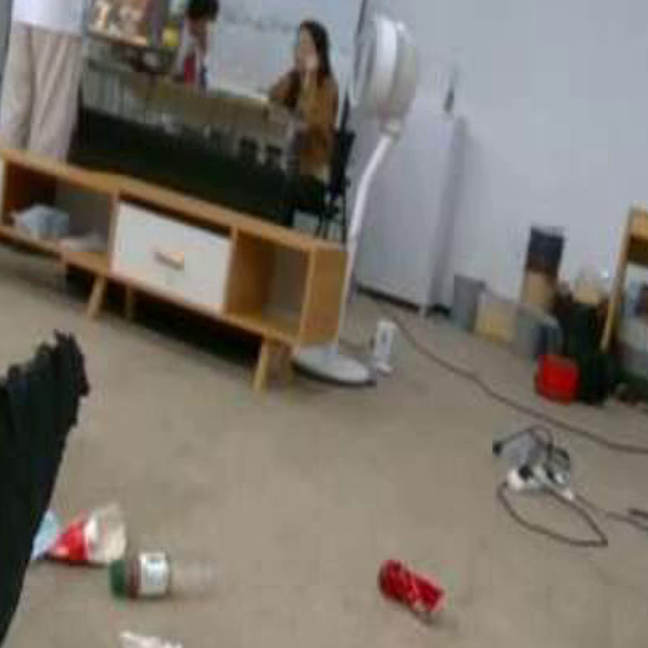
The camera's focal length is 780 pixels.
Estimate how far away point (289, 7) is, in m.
5.669
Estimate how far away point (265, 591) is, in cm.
142.5
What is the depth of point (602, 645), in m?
1.580
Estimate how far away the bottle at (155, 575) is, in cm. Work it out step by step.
True span ≈ 18.5 cm
Opposite edges: (109, 575), (212, 575)
Span in the image = 212 − 109 = 103 px
Distance from the camera = focal length × true span / span in the image = 780 × 18.5 / 103 = 140.1 cm
